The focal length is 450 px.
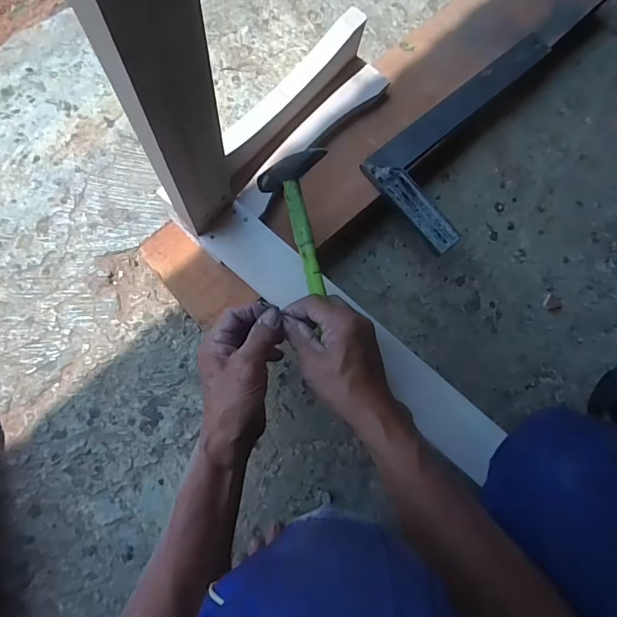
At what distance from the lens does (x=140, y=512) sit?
1.794 feet

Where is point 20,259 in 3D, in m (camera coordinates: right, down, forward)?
(-0.381, -0.066, 0.575)

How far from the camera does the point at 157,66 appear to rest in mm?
240

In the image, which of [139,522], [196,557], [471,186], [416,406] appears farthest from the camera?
[471,186]

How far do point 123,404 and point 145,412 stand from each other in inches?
1.14

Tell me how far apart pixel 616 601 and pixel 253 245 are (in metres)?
0.436

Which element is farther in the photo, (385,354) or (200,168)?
(385,354)

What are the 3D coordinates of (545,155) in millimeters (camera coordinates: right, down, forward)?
(362, -235, 682)

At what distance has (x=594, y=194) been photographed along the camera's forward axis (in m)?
0.683

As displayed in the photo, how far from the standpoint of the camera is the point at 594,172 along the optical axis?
0.686m

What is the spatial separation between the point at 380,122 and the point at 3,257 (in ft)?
1.741

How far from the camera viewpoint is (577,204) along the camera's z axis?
2.209 feet

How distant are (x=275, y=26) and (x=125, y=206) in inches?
14.50

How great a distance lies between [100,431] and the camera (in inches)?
21.90

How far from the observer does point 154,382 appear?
57.1cm

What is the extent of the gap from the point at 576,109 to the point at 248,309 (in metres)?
0.632

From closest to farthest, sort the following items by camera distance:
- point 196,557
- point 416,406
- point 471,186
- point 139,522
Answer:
point 196,557, point 416,406, point 139,522, point 471,186

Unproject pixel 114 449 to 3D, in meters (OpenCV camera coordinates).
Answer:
(-0.239, 0.171, 0.556)

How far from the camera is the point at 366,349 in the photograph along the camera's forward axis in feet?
1.346

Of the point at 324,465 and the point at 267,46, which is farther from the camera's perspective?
the point at 267,46

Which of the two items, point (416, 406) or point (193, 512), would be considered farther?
point (416, 406)

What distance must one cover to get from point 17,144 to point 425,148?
56.1 cm

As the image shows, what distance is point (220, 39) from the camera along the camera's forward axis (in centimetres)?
65.7
